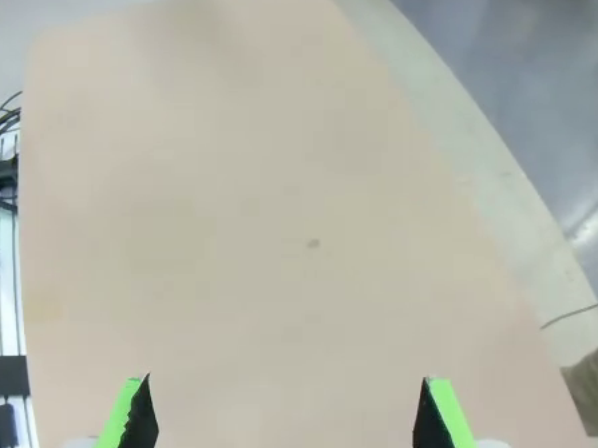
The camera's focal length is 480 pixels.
Pixel (134, 14) lies at roughly 0.824 m from the camera.
Judging by eye, pixel (205, 376) is 0.481 m from the camera.
From the viewpoint of this photo, pixel (438, 246) is 0.604 m away.
Weighing pixel (214, 0) against pixel (550, 290) for camera distance, the nearer is pixel (214, 0).
The picture puts pixel (385, 219) at a depth of 0.617 m.
Judging by eye, pixel (26, 26) is 2.216 m from the camera.
Pixel (550, 290) lies at a distance from pixel (26, 26) of about 2.837 m.
